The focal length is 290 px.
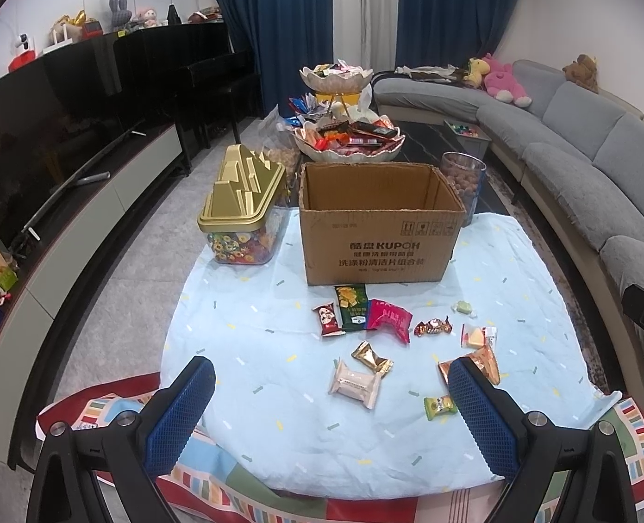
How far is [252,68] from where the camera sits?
2230 millimetres

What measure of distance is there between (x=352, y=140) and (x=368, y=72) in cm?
20.8

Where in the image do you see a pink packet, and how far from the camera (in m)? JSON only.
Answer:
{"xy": [388, 320], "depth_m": 0.388}

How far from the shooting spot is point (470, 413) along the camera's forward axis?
8.2 centimetres

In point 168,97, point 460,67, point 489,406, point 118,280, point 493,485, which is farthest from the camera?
point 460,67

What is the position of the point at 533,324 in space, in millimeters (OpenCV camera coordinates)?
(366, 105, 386)

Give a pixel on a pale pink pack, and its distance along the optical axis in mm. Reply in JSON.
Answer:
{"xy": [356, 382], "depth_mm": 328}

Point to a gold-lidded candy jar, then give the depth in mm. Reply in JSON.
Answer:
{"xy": [242, 214], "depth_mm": 449}

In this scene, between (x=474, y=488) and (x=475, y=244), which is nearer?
(x=474, y=488)

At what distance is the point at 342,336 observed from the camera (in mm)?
404

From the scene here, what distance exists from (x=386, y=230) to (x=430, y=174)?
178 millimetres

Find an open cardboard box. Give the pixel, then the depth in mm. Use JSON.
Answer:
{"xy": [379, 227], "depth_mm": 382}

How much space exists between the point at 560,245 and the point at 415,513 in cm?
138.0

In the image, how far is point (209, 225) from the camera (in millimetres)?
453

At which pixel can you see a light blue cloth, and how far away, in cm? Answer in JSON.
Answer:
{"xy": [252, 343], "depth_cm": 40.2}

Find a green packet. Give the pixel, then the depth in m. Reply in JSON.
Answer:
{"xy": [352, 306], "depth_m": 0.426}

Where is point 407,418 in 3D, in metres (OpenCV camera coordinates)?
(0.108, 0.199, 0.312)

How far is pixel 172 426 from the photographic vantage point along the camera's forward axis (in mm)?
70

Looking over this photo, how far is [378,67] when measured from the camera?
7.230 feet

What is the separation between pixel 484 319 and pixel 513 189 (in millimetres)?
1459

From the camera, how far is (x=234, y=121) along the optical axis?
1944 millimetres

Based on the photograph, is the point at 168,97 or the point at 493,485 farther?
the point at 168,97

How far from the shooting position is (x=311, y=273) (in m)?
0.45
